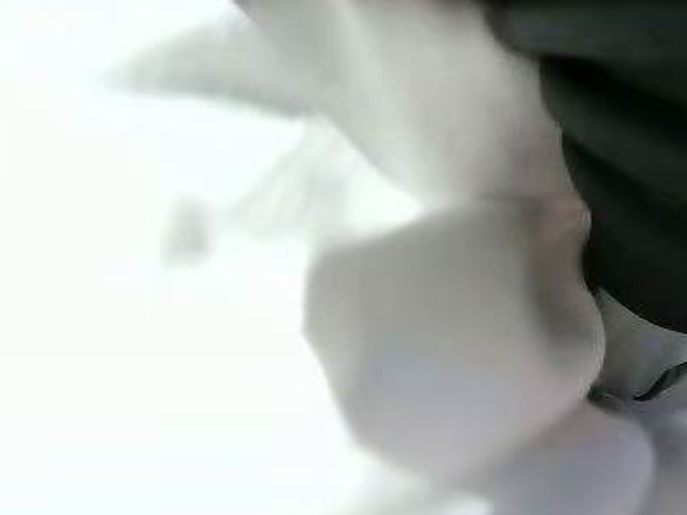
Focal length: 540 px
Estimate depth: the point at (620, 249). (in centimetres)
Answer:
Around 6.5 cm
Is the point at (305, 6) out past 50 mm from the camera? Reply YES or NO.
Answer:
YES
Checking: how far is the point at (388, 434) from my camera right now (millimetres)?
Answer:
Around 81 mm
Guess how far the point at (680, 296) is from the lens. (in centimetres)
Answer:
Around 6.4 cm
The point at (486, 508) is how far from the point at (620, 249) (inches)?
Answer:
Around 1.7 in
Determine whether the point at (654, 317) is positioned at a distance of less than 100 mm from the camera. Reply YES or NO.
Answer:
YES
